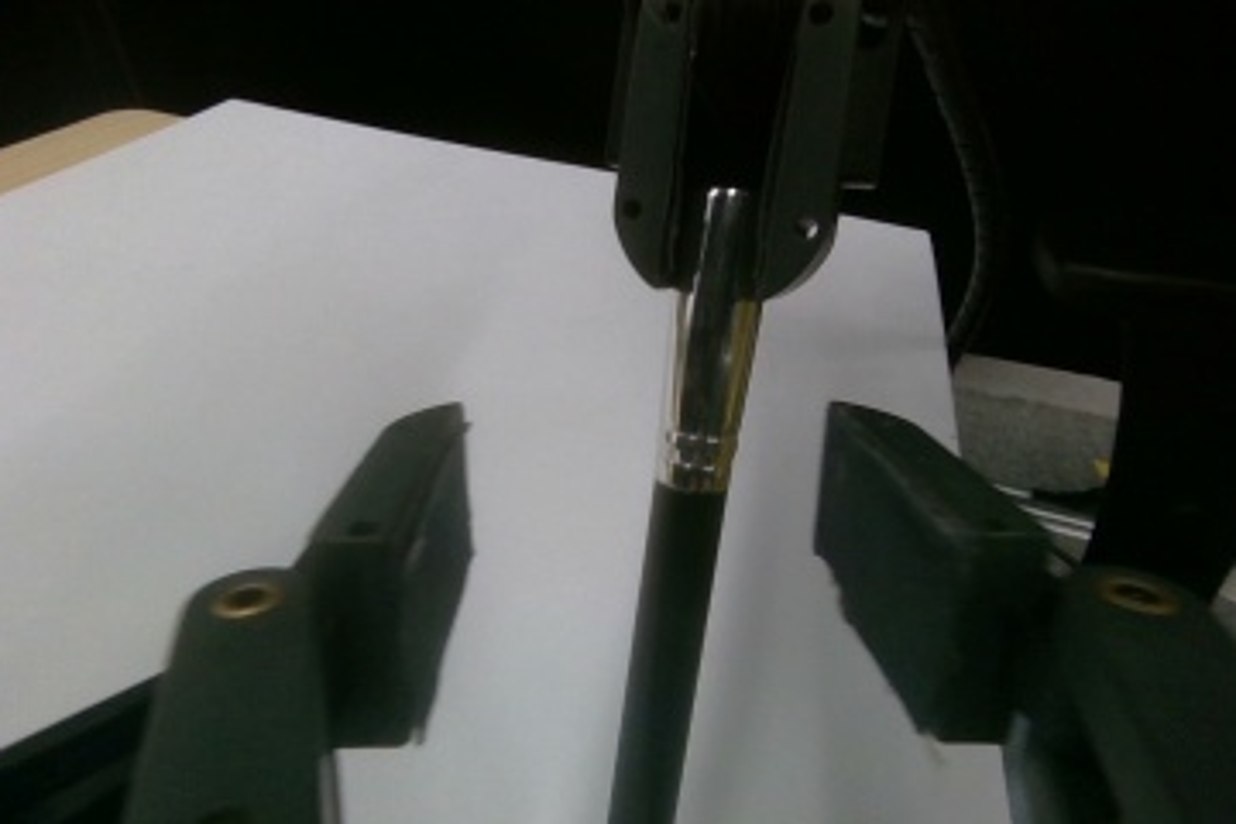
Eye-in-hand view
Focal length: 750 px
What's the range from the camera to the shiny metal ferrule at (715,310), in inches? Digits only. 4.4
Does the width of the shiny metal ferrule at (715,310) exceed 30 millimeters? no
